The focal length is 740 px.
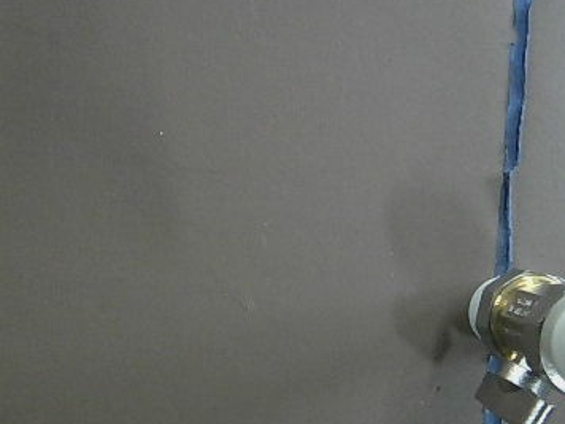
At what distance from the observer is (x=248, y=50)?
31.5cm

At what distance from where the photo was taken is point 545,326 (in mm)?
251

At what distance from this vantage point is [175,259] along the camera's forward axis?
0.312 meters

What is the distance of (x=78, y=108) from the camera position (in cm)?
30.6

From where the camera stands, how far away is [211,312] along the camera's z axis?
314mm

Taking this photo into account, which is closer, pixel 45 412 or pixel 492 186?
pixel 45 412

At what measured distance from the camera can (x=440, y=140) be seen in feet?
1.073

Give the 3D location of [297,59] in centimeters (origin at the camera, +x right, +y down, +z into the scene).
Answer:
(0.7, -6.5, 31.8)

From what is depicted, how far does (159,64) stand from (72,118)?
0.042m

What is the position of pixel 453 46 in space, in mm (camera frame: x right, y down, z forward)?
(76, -74, 327)

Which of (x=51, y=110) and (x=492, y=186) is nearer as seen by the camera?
(x=51, y=110)

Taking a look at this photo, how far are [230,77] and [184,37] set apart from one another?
0.080ft

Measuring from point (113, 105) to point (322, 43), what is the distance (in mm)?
92

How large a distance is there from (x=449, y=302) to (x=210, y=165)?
122 mm

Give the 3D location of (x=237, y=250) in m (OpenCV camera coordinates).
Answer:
(-0.019, 0.016, 0.315)

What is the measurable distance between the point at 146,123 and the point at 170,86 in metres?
0.018

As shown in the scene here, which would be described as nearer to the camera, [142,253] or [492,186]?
[142,253]

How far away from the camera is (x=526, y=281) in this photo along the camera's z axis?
29.8cm

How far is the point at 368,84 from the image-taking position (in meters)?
0.322

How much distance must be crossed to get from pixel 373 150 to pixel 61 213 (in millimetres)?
133

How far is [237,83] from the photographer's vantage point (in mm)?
315
